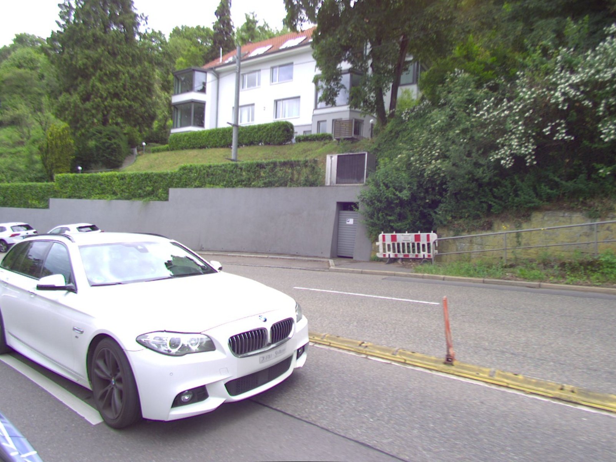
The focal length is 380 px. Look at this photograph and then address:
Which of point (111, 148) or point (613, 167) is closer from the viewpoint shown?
point (613, 167)

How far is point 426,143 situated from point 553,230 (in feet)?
15.9

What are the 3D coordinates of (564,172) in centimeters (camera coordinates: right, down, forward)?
(727, -162, 1102)

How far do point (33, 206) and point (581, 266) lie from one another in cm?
3084

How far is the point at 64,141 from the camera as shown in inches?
1234

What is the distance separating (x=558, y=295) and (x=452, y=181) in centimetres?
617

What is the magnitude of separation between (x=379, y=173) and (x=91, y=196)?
19423 mm

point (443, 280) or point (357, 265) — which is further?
point (357, 265)

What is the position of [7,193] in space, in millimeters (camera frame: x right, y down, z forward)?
(-21736, -2601, 27386)

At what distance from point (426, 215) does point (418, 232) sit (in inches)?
37.7

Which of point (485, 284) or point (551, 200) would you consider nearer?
point (485, 284)

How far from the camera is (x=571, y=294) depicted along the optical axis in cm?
799

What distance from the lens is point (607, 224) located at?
33.5 ft

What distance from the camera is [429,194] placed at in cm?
1428

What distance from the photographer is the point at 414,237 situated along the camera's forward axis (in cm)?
1302

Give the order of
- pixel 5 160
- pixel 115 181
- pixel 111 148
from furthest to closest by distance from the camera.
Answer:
pixel 5 160, pixel 111 148, pixel 115 181

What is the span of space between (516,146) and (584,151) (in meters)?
2.09

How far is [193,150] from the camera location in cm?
3179

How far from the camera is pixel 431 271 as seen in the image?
10.9 meters

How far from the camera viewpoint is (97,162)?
39.6 m

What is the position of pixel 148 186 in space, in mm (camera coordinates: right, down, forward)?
(-9355, -2510, 22395)

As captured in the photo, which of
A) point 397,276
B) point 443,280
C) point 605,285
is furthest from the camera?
point 397,276

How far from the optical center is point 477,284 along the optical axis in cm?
949
